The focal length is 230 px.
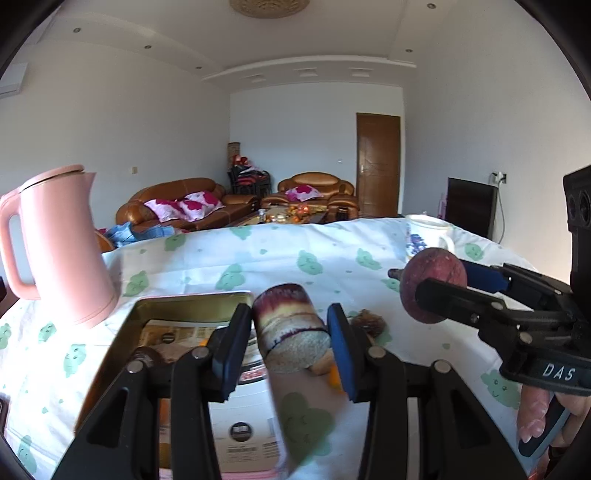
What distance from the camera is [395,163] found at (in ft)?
12.26

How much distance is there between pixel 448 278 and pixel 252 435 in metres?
0.17

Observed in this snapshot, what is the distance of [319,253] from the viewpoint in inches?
17.26

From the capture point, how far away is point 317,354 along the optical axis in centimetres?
10.7

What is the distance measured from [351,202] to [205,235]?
3.21 meters

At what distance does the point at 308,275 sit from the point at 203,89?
433.4 centimetres

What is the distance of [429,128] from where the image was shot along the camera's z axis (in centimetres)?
233.7

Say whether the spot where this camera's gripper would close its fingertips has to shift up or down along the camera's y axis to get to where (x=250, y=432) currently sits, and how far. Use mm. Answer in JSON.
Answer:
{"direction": "down", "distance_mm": 105}

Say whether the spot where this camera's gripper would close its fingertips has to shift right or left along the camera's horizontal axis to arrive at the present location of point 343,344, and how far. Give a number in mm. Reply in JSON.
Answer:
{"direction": "right", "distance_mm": 22}

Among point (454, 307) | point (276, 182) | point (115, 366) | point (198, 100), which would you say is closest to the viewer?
point (454, 307)

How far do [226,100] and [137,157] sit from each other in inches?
103.16

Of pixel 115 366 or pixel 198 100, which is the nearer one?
pixel 115 366

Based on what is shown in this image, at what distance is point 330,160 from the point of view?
3979 millimetres

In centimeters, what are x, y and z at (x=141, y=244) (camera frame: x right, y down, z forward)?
(-29.2, -1.6, 37.7)

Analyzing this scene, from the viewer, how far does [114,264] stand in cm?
34.0

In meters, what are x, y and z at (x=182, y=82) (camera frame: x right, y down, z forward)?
(-1.718, -2.746, 2.563)

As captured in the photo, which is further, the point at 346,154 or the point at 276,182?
the point at 276,182

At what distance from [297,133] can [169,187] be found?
2615mm

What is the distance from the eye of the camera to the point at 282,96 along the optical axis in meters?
3.71

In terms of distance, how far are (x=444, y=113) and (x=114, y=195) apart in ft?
13.00

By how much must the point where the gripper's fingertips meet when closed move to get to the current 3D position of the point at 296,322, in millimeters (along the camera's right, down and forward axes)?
(3, -3, -30)

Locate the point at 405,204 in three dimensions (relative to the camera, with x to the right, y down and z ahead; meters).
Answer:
(2.178, -0.906, 3.771)

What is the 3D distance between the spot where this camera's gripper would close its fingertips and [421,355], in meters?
0.18

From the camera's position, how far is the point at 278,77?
328.5 cm

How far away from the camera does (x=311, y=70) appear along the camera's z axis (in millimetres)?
2977

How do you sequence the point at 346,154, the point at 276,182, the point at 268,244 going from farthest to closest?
the point at 276,182 > the point at 346,154 > the point at 268,244

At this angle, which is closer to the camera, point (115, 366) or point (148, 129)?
point (115, 366)
